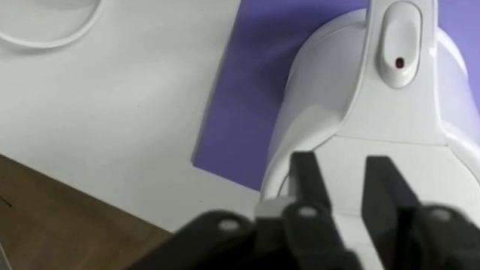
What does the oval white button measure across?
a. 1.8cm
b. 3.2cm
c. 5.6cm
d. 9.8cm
a.
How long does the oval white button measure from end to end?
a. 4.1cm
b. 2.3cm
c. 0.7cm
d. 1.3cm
a.
